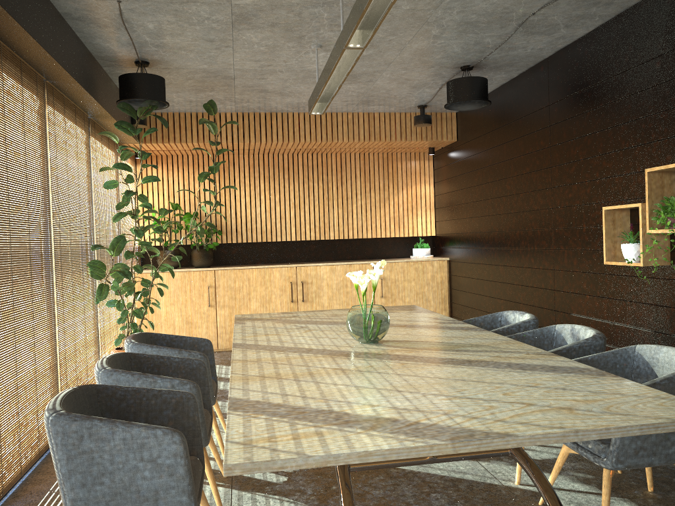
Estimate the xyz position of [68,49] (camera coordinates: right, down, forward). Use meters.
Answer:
(-2.22, -1.67, 4.81)

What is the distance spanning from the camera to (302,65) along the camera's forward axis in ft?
20.4

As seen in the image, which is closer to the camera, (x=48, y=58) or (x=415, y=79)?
(x=48, y=58)

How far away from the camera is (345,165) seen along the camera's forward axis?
9741mm

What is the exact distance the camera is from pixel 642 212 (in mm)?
4521

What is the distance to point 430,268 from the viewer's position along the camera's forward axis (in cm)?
938

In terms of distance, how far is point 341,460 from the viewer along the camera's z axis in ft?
6.18

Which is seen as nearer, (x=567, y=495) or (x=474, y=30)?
(x=567, y=495)

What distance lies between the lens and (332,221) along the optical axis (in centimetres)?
972

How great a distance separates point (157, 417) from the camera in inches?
121

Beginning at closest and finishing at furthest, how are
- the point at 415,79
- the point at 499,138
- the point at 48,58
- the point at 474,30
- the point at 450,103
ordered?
the point at 48,58 → the point at 474,30 → the point at 450,103 → the point at 415,79 → the point at 499,138

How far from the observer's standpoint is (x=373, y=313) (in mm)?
3789

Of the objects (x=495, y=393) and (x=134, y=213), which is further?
(x=134, y=213)

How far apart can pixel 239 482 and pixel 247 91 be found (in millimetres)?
4843

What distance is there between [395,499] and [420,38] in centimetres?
405

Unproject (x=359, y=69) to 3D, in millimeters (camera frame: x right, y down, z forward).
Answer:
(244, -2026, 6451)

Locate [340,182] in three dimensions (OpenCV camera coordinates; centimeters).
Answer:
(5, -117, 973)

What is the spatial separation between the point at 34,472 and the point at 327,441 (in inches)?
129

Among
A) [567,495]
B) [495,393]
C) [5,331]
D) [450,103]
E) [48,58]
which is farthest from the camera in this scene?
[450,103]

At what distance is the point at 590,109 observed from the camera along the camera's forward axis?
551 cm

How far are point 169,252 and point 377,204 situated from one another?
3.46 m

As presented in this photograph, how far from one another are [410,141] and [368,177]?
4.16 feet

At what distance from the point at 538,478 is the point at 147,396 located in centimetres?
196
